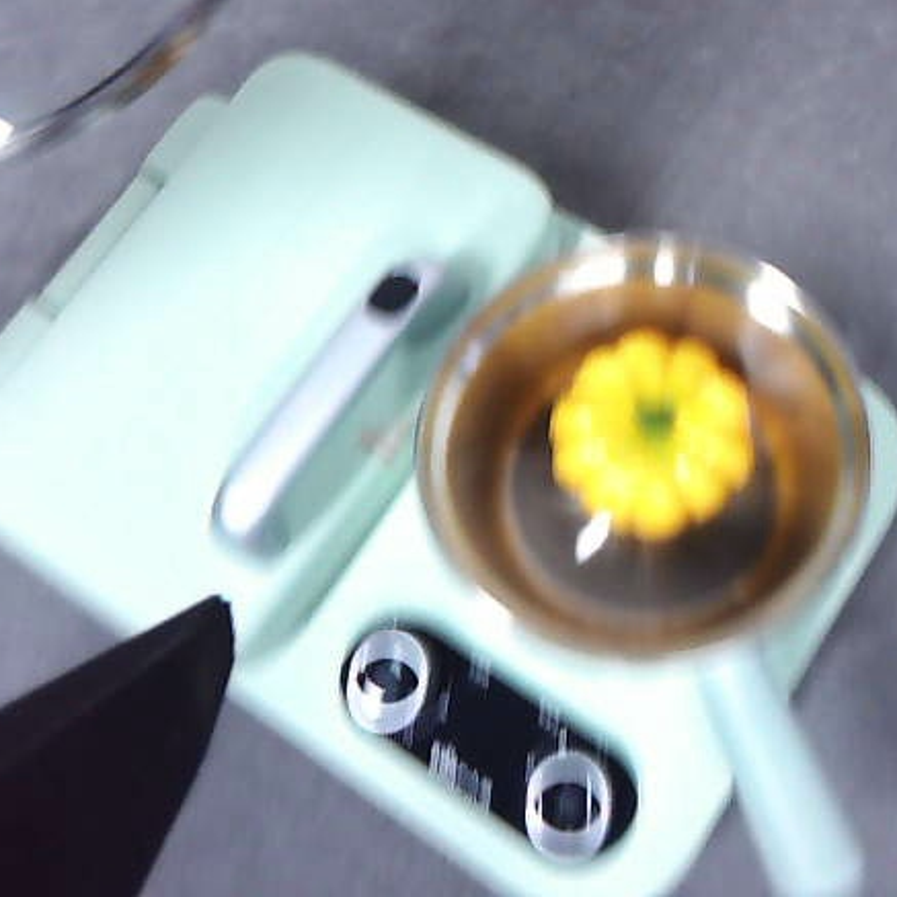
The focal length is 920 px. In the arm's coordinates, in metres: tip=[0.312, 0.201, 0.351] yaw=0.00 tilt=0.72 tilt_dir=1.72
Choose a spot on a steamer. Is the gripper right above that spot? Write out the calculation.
Steamer: at (805, 352)
Where the gripper would land: (653, 698)
Error right in the image ≈ 0.056 m
Error up in the image ≈ 0.108 m
Image right, in the arm's axes = (cos(yaw), sin(yaw)) = (cos(0.00), sin(0.00)) = (1.000, 0.000)
Image up, in the arm's axes = (-sin(yaw), cos(yaw)) = (0.000, 1.000)
Move = error right × image right + error up × image up = 0.056 × (1.000, 0.000) + 0.108 × (0.000, 1.000) = (0.056, 0.108) m
Target = tip + move = (0.312, 0.201) + (0.056, 0.108) = (0.368, 0.309) m
Distance to move = √(0.056² + 0.108²) = 0.122 m
Lined up (within 0.02 m)? 0.122 ≥ 0.02, so no
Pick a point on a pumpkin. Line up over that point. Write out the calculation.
Pumpkin: at (651, 432)
Where the gripper would land: (653, 698)
Error right in the image ≈ 0.002 m
Error up in the image ≈ 0.094 m
Image right, in the arm's axes = (cos(yaw), sin(yaw)) = (cos(0.00), sin(0.00)) = (1.000, 0.000)
Image up, in the arm's axes = (-sin(yaw), cos(yaw)) = (0.000, 1.000)
Move = error right × image right + error up × image up = 0.002 × (1.000, 0.000) + 0.094 × (0.000, 1.000) = (0.002, 0.094) m
Target = tip + move = (0.312, 0.201) + (0.002, 0.094) = (0.314, 0.295) m
Distance to move = √(0.002² + 0.094²) = 0.094 m
Lined up before the move (within 0.02 m)? 0.094 ≥ 0.02, so no
